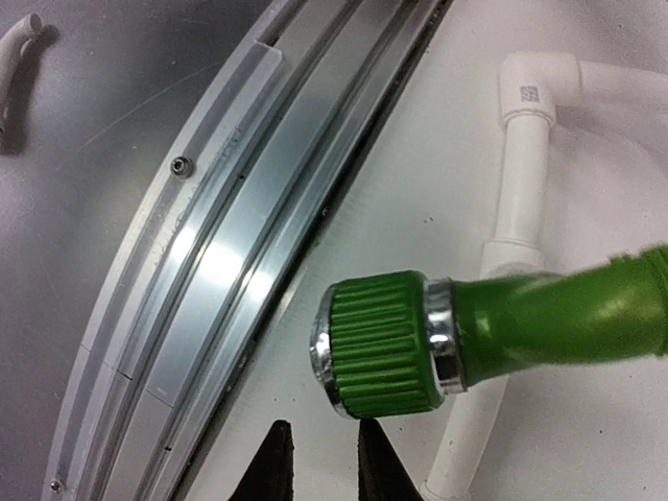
Q1. Depth of pixel column 483, row 28 from the viewer?
a: 31.6 inches
b: 63.6 inches
c: 15.7 inches
d: 7.8 inches
A1. d

Q2. I want to know how far pixel column 473, row 197 is from the camera.
a: 4.2 inches
b: 2.4 inches
c: 7.6 inches
A2. c

Q3. From the camera, how far is pixel column 45, row 210?
a: 15.4 inches
b: 33.9 inches
c: 7.0 inches
A3. c

Q4. For this image, determine the depth of pixel column 329, row 443.
a: 7.3 inches
b: 4.0 inches
c: 13.5 inches
A4. a

Q5. How much is the distance from pixel column 207, row 313 to pixel column 473, row 197?
a: 6.3 inches
b: 3.9 inches
c: 10.2 inches
A5. a

